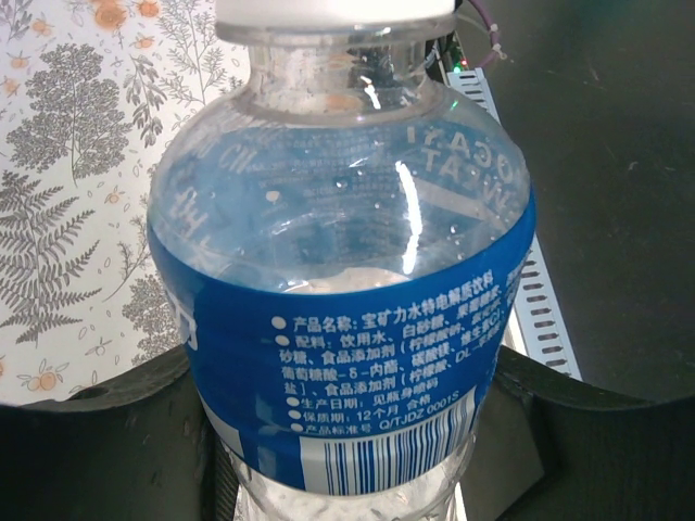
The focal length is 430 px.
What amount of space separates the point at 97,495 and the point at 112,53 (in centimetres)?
47.6

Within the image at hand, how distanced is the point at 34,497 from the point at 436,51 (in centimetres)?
48.9

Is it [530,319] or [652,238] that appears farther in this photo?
[652,238]

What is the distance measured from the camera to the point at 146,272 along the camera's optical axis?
1.156 feet

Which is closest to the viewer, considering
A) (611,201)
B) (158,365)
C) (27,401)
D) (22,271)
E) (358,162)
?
(358,162)

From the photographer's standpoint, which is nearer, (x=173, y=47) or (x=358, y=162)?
(x=358, y=162)

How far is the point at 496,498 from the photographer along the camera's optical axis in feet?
0.268

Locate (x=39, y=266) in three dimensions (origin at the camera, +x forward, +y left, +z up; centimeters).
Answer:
(34.7, 25.1, -0.4)

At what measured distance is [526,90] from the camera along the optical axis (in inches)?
17.52

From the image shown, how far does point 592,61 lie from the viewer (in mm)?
465

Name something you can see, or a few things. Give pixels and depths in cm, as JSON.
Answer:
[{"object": "bottle", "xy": [342, 326], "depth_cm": 4.9}]

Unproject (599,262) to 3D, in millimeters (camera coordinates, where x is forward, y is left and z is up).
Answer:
(387, -236, -1)

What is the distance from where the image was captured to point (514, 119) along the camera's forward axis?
432 mm

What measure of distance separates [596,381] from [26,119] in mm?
557

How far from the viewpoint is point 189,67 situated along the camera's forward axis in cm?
42.2

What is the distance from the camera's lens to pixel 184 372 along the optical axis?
0.090 m

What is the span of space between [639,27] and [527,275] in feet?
1.153

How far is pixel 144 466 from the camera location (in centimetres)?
6.8
